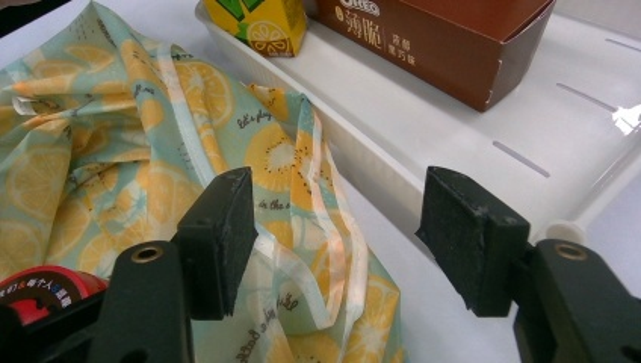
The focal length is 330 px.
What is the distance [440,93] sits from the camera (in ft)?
0.739

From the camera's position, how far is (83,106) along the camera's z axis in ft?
0.717

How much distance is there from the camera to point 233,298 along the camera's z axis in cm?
7.8

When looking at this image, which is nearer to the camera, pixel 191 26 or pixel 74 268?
pixel 74 268

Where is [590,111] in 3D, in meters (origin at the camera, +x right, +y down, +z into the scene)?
(0.162, -0.042, 0.196)

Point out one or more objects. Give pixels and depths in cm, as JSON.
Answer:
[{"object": "brown biscuit box", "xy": [455, 46], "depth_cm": 19.1}, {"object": "tray wall", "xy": [378, 152], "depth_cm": 16.8}, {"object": "lemon-print cloth bag", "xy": [114, 144], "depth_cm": 24.8}, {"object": "red round pack", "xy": [37, 292], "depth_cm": 12.3}]

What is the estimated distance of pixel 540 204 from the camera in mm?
172

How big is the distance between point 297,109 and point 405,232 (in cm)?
9.7

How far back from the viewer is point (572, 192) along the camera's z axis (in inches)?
6.79

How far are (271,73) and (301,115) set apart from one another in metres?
0.059

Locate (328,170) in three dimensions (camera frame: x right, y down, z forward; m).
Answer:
(0.005, -0.006, 0.186)

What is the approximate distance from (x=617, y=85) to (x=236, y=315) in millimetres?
253

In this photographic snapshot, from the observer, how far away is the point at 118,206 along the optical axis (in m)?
0.233

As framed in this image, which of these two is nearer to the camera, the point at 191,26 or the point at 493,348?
the point at 493,348

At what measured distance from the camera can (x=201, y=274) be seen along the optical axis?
7.1cm

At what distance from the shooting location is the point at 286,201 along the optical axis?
6.79 inches

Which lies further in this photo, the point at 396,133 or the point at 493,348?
the point at 396,133

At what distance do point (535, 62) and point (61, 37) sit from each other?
0.314 metres
